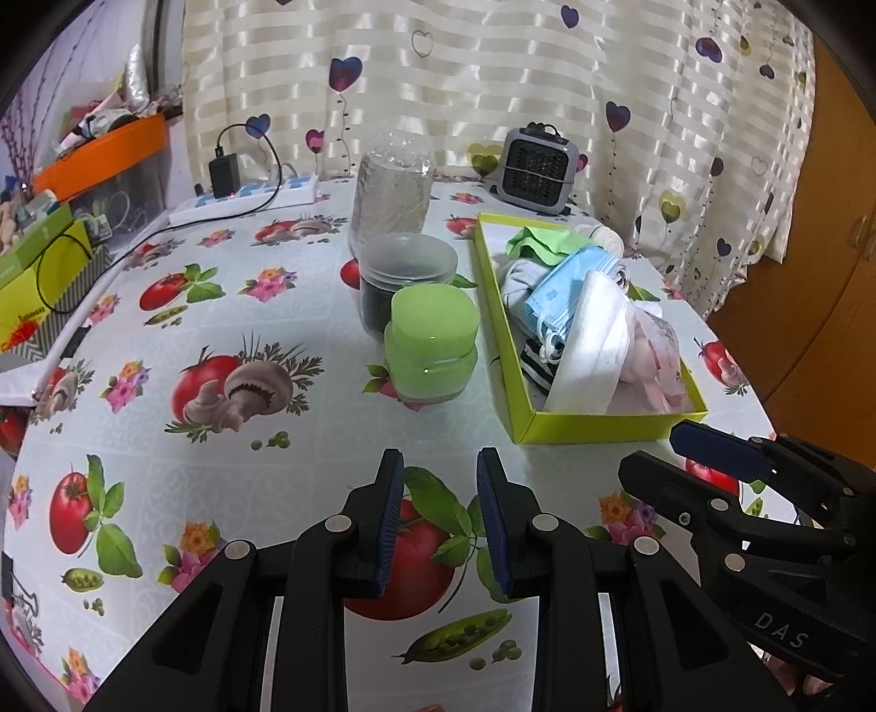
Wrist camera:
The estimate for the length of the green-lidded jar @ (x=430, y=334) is 7.3 centimetres.
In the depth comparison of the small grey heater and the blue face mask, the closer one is the blue face mask.
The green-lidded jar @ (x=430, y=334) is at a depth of 17.3 centimetres.
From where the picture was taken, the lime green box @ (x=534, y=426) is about 18.7 centimetres away.
